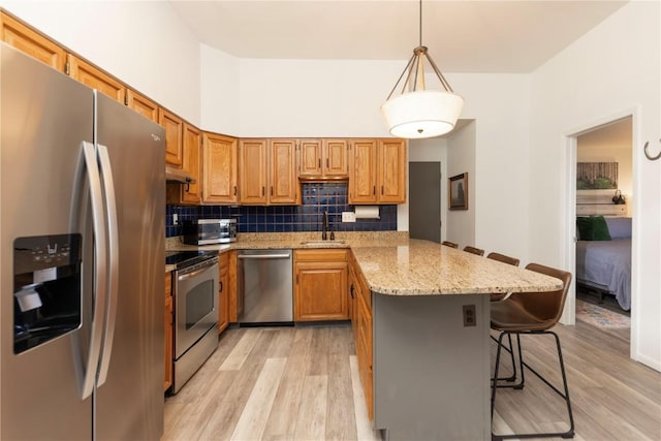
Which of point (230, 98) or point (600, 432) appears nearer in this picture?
point (600, 432)

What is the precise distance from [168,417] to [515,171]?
14.2 feet

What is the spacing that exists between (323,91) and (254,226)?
6.15 feet

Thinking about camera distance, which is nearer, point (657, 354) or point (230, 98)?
point (657, 354)

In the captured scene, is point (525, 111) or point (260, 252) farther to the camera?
point (525, 111)

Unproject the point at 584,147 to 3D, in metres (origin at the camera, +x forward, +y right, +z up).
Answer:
(5.63, 5.05, 1.46)

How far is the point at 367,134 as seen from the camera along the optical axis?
136 inches

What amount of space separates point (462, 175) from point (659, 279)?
2319 millimetres

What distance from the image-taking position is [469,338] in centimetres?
141

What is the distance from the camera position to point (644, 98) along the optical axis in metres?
2.31

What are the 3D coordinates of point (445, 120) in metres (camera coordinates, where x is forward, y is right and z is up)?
(1.58, 0.65, 0.56)

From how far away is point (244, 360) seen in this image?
7.82 ft

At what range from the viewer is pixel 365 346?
1693 millimetres

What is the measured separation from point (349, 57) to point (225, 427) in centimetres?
368

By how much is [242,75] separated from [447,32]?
7.58 ft

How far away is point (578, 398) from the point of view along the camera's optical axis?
6.15 ft

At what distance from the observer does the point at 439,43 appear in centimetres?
303

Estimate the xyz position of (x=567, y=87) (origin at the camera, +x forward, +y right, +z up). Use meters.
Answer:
(3.07, 2.58, 1.45)

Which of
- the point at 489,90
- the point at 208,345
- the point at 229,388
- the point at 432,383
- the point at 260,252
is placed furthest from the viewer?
the point at 489,90

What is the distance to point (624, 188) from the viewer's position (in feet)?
18.4

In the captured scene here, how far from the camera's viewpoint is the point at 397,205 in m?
3.60

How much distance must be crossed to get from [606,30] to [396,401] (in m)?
3.70

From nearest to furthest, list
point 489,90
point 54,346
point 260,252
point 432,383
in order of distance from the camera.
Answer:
point 54,346 < point 432,383 < point 260,252 < point 489,90
